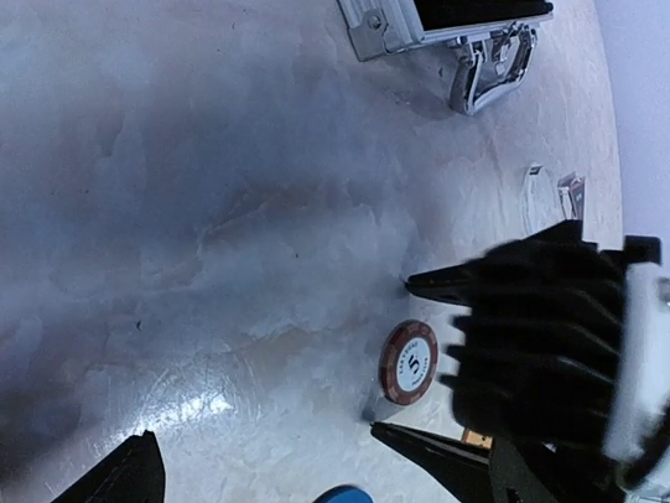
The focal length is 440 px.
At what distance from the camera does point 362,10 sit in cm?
15.5

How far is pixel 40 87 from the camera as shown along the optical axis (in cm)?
8.9

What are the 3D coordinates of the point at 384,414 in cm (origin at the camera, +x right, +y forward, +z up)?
(2.3, 18.8, -7.4)

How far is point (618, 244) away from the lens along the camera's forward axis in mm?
568

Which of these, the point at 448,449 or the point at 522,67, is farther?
the point at 522,67

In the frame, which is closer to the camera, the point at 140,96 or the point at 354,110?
the point at 140,96

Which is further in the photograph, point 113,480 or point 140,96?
point 140,96

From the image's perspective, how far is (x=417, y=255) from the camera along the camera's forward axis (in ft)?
0.65

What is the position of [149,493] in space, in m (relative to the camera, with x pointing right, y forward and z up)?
(-0.042, 0.084, -0.056)

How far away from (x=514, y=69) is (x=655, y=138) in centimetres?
52.9

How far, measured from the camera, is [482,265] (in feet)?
0.47

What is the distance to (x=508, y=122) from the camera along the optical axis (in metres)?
0.27

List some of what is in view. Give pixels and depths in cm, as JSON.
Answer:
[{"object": "red chip", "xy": [409, 362], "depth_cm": 19.7}]

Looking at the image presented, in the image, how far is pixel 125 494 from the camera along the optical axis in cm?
7.4

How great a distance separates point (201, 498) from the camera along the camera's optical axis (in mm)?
126

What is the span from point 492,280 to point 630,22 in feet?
2.45

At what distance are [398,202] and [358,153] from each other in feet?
0.10

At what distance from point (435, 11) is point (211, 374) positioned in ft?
0.51
